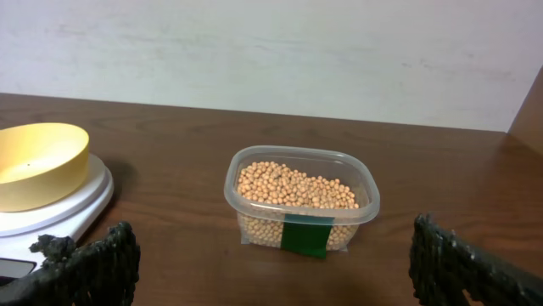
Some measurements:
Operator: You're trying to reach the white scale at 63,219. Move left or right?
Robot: left
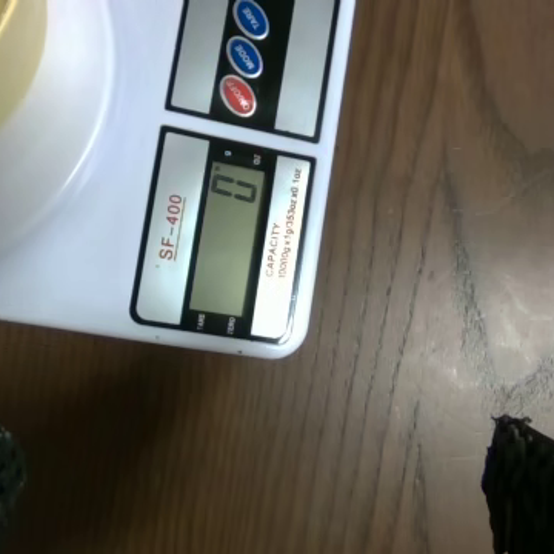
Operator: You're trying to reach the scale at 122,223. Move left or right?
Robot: left
